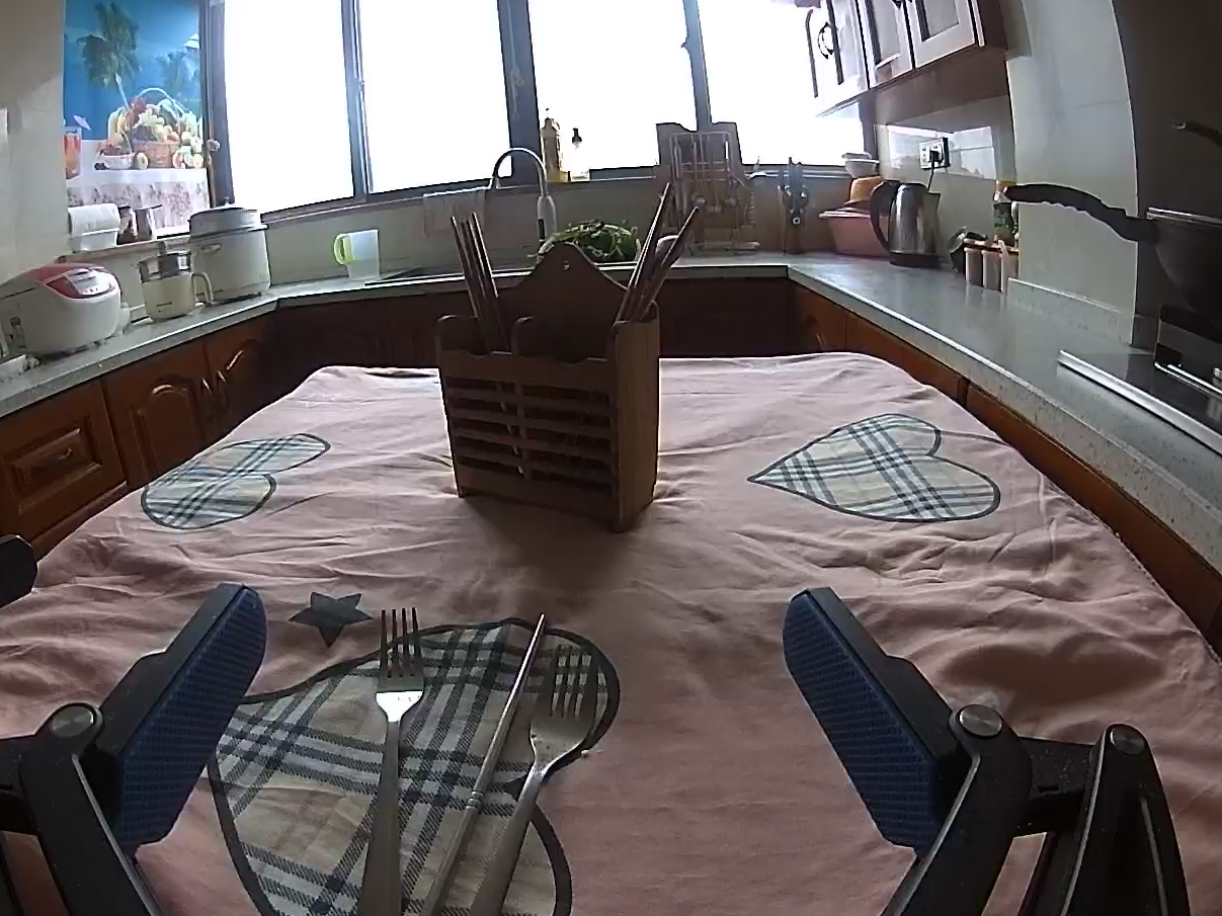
### How far does the wooden holder lie from the point of view of this shot?
A: 41.7 centimeters
B: 14.5 centimeters
C: 20.6 centimeters
D: 29.3 centimeters
A

### Order the thin metal chopstick @ (498, 739) and the rice cooker @ (229, 236) by distance to the camera: which is closest?
A: the thin metal chopstick
B: the rice cooker
A

### Give your best guess for how wide the wooden holder is.
A: 15.8 centimeters
B: 32.5 centimeters
A

